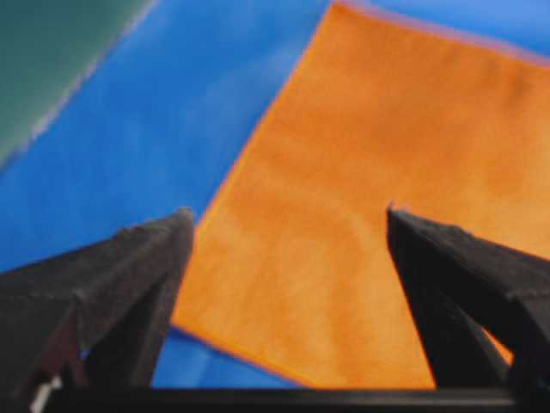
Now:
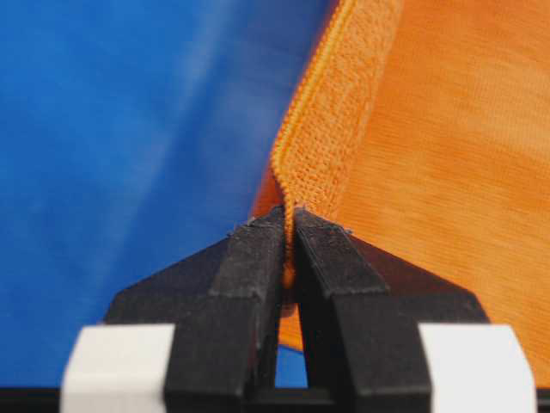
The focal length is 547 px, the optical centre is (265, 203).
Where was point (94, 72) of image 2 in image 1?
[195, 198]
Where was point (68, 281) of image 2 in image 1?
[169, 358]
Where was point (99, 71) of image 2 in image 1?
[199, 197]
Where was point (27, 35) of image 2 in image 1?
[146, 168]
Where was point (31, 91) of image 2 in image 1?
[147, 209]
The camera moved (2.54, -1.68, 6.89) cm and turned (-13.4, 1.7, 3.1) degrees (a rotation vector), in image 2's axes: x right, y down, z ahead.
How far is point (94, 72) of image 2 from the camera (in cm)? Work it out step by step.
Match in image 1: (195, 198)
Lens distortion: small
Corrected for the turn = (195, 198) rotated by (13.4, -1.7, -3.1) degrees = (172, 72)
Disparity in x = 172 - 94 = 78 px
Pixels from centre = 172 - 265 = -93 px
Depth = (focal length × move right - pixels from centre × move ahead) / disparity = (547 × 2.54 - (-93) × 6.89) / 78 = (1389.38 - (-640.77)) / 78 = 2030.15 / 78 = 26.0 cm
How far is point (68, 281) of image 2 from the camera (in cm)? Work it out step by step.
Match in image 1: (169, 358)
Lens distortion: small
Corrected for the turn = (169, 358) rotated by (13.4, -1.7, -3.1) degrees = (161, 232)
Disparity in x = 161 - 68 = 93 px
Pixels from centre = 161 - 265 = -104 px
Depth = (focal length × move right - pixels from centre × move ahead) / disparity = (547 × 2.54 - (-104) × 6.89) / 93 = (1389.38 - (-716.56)) / 93 = 2105.94 / 93 = 22.6 cm
